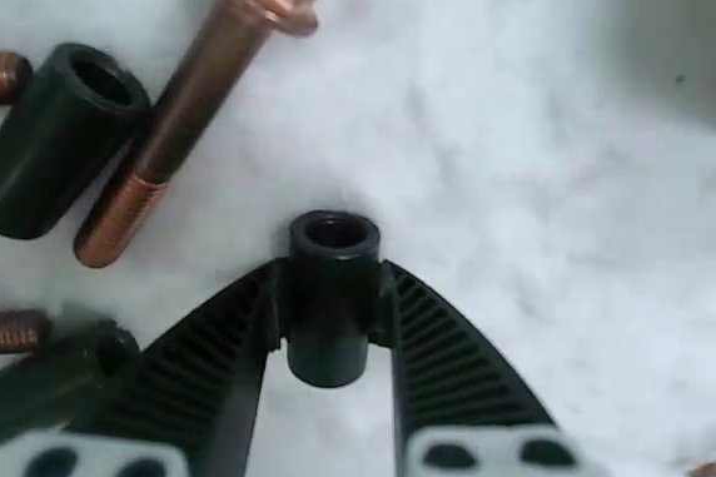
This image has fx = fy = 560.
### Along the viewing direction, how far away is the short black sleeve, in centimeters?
11.7

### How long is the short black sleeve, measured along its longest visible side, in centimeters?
4.1

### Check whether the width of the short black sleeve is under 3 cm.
Yes

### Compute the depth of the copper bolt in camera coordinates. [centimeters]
10.2

